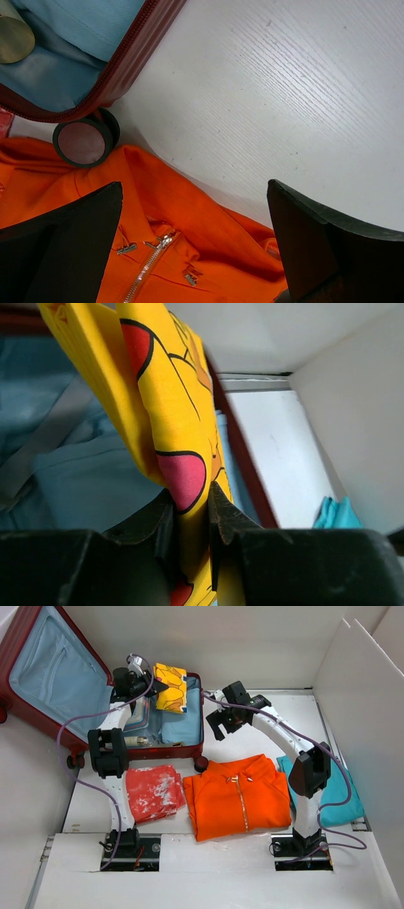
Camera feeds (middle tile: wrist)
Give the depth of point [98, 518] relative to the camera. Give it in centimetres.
21.1 centimetres.
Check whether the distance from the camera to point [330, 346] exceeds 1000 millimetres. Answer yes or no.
No.
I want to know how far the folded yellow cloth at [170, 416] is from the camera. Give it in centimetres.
9.4 centimetres.
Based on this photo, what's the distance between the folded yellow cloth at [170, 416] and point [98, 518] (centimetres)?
15.6 centimetres.
